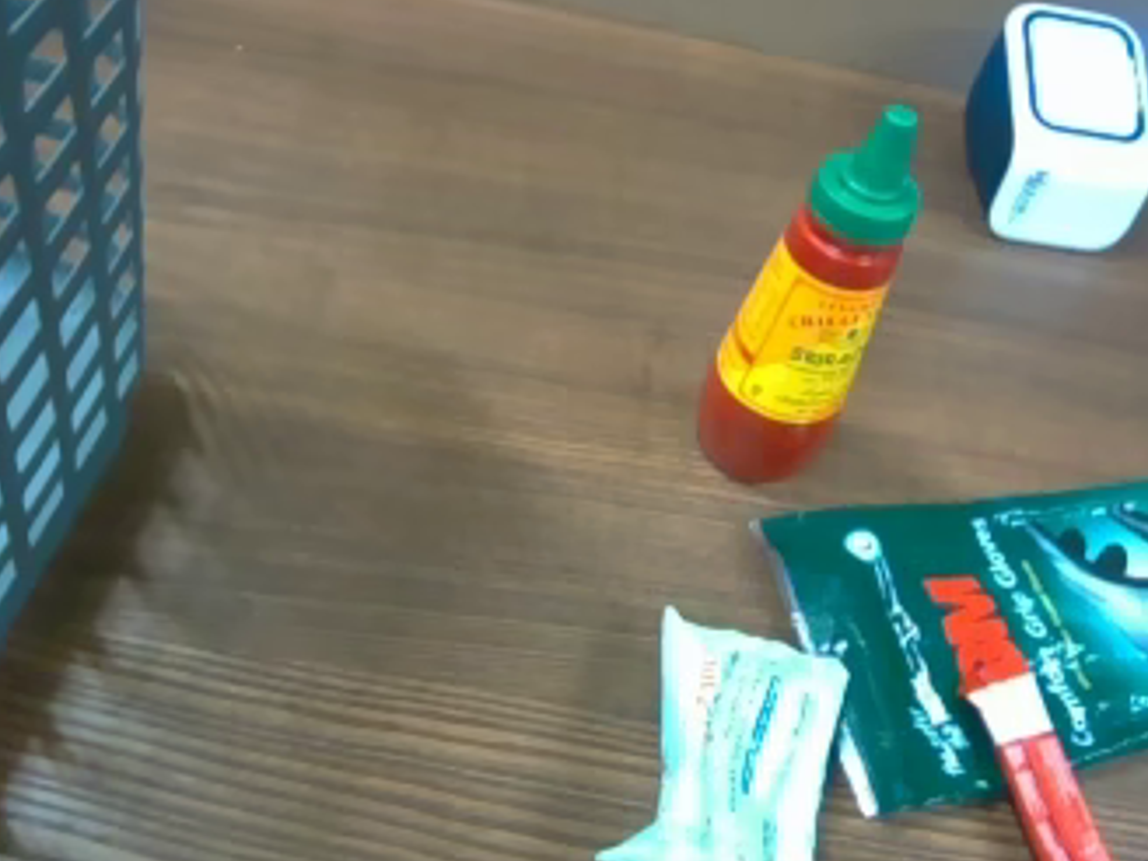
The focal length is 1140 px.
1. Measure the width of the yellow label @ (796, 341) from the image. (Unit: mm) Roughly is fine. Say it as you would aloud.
Fifty-four millimetres.
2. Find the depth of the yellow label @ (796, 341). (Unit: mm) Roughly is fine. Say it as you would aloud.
Four hundred sixty-two millimetres.
